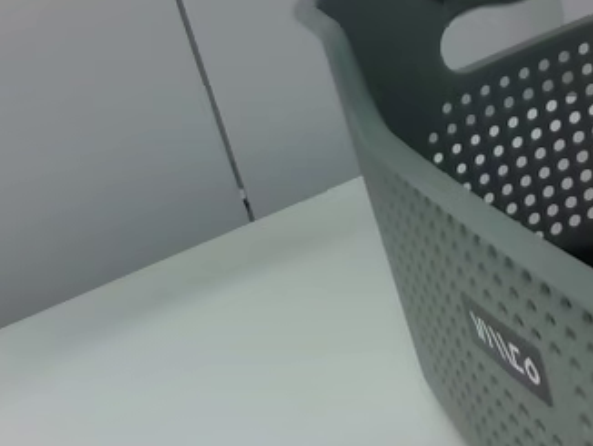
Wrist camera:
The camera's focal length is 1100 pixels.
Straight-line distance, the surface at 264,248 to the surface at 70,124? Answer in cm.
About 17.9 centimetres.
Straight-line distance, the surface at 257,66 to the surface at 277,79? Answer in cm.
About 1.8 centimetres.
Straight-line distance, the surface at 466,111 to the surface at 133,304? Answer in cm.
About 26.7 centimetres.
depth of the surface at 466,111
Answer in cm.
Roughly 53.4 centimetres.
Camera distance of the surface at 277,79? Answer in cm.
Close to 80.6 centimetres.
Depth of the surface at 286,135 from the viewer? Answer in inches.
It's roughly 32.4 inches from the lens.
